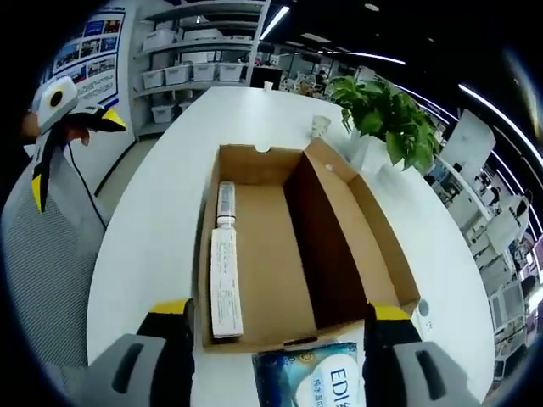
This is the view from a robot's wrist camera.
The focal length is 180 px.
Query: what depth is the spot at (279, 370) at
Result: 4.9 inches
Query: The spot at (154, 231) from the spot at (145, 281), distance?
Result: 3.3 inches
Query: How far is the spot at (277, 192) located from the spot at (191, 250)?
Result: 7.8 inches
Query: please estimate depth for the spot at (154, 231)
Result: 9.4 inches
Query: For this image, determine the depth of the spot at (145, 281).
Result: 7.3 inches
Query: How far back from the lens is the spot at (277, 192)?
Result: 13.9 inches
